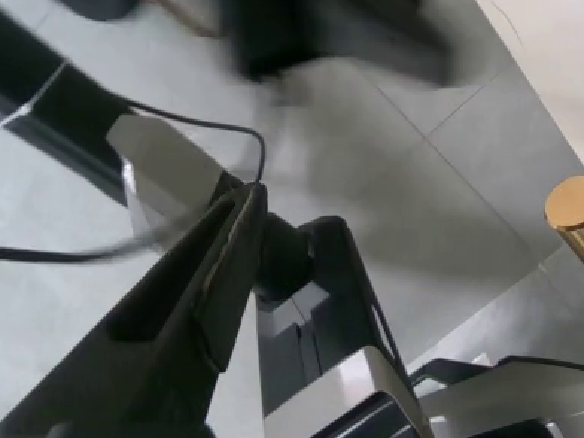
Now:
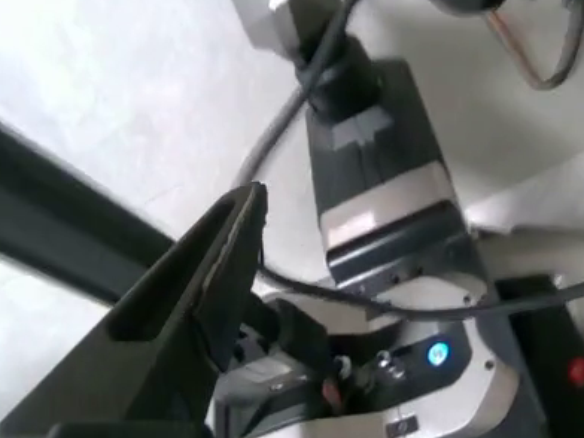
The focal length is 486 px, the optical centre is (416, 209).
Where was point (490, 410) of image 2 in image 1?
out of view
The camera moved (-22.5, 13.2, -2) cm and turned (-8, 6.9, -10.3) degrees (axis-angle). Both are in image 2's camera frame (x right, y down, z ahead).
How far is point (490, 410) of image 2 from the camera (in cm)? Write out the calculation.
In image 1: out of view, so can't triangulate
Estimated depth ≈ 36.4 cm
